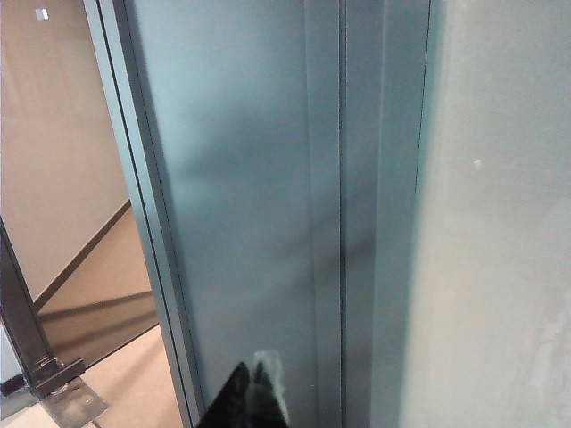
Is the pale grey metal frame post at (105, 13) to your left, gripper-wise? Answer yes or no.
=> Yes.
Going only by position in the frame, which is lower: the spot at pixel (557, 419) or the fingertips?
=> The spot at pixel (557, 419).
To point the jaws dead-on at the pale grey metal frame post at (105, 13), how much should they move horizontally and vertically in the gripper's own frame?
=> 6.6 inches to the left and 1.7 inches up.
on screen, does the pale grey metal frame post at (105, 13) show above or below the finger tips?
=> Above.
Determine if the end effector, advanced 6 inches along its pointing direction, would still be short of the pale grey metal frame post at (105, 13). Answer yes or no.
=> Yes.
